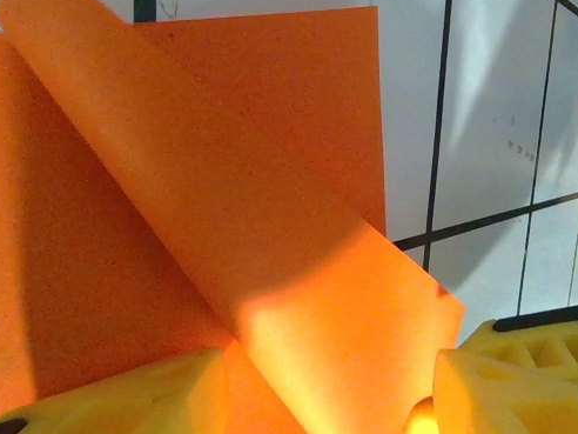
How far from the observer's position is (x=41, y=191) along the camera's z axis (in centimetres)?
7.1

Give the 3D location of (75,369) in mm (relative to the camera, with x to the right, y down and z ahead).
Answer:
(-35, 25, 80)

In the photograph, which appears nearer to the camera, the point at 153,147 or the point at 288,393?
the point at 153,147

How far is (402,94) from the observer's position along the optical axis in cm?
13.0

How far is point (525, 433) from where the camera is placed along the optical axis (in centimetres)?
6.1

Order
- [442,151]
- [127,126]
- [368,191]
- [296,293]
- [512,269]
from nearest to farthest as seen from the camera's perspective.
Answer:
[127,126] < [296,293] < [368,191] < [442,151] < [512,269]

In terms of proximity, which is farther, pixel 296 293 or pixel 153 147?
pixel 296 293

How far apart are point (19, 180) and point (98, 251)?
0.016m

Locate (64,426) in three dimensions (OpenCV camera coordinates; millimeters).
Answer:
(-31, 29, 67)

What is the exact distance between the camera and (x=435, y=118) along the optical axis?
14.5cm

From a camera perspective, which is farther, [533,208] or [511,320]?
[533,208]

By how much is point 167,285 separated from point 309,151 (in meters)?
0.043

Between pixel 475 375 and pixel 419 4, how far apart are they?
10.2cm

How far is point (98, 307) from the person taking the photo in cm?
8.1

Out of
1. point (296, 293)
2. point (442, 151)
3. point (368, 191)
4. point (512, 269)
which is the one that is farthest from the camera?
point (512, 269)

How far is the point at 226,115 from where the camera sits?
3.24 inches

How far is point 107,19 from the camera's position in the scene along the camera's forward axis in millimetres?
68

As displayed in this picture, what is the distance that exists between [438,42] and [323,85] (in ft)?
0.182

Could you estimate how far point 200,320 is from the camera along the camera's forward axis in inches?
3.76

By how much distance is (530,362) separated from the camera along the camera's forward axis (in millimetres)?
131

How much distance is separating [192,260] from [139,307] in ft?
0.041

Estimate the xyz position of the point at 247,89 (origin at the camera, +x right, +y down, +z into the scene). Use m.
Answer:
(-0.008, -0.025, 0.092)

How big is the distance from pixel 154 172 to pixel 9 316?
1.17 inches
